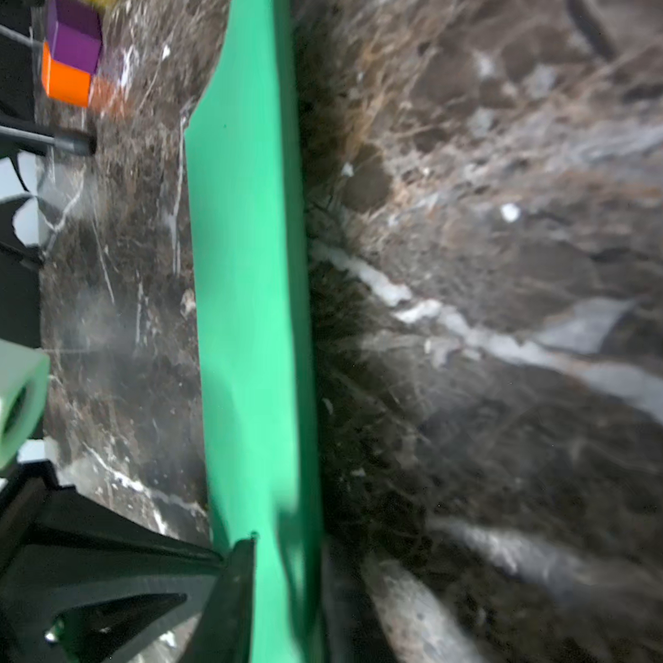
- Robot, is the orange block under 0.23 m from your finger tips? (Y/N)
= N
